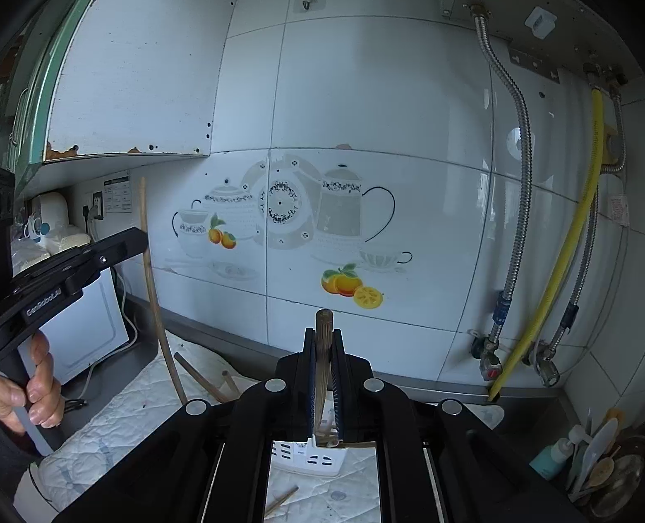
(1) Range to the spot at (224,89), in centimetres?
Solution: around 35.3 centimetres
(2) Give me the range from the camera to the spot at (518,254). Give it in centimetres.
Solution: around 26.3 centimetres
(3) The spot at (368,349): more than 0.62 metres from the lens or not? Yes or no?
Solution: no
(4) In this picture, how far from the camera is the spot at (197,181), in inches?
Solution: around 16.5 inches
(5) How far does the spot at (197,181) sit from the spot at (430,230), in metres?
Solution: around 0.406 metres
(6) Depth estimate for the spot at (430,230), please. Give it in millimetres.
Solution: around 333 millimetres
